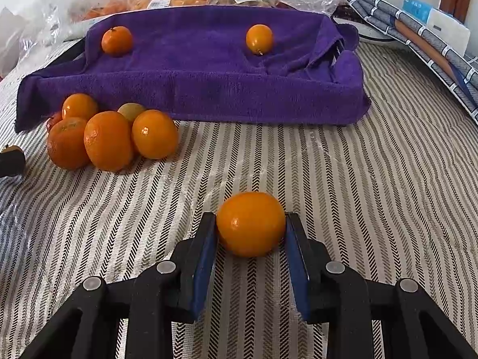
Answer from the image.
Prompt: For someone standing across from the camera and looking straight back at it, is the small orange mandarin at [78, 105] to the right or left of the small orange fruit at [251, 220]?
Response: Right

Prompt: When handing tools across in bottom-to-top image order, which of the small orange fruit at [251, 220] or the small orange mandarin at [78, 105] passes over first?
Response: The small orange fruit

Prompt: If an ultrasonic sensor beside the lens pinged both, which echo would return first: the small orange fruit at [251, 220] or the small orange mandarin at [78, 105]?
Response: The small orange fruit

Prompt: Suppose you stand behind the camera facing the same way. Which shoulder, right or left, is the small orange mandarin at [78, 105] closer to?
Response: Left

